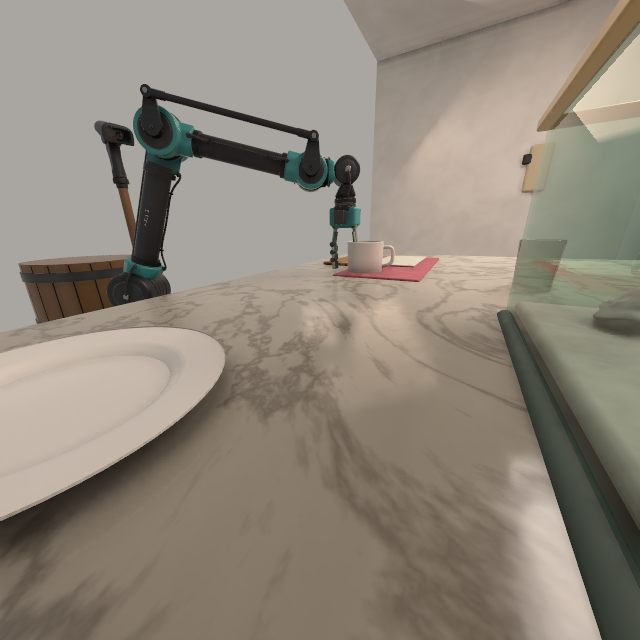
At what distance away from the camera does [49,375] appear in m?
0.251

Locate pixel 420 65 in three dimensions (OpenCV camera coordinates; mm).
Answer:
(1137, -2878, 2930)

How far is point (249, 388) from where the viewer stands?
0.766ft

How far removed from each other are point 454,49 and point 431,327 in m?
3.964

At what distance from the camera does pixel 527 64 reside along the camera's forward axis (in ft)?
8.354

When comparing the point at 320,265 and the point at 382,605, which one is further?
the point at 320,265

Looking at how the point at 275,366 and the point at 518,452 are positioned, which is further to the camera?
the point at 275,366

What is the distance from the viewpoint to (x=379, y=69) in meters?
3.120

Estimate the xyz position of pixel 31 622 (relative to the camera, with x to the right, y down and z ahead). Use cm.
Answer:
(-10.6, 11.1, 9.5)

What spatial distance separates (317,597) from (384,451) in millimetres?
81

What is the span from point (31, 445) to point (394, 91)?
4.226 meters

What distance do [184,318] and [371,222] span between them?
12.078 feet

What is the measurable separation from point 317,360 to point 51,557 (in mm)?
212

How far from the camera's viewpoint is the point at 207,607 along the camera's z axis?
3.86 inches

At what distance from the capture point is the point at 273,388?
0.764 ft

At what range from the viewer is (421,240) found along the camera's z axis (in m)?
3.461

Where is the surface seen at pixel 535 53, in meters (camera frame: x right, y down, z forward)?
(2.081, -2.573, 2.501)

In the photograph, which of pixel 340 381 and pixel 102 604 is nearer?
pixel 102 604

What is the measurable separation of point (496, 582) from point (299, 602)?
0.258ft

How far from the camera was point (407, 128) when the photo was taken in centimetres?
316.4

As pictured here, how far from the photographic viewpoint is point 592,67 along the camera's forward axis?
0.665ft

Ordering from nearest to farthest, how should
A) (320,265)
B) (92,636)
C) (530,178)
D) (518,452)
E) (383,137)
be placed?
(92,636), (518,452), (320,265), (530,178), (383,137)

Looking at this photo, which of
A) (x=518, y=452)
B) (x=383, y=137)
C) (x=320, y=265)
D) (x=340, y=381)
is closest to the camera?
(x=518, y=452)
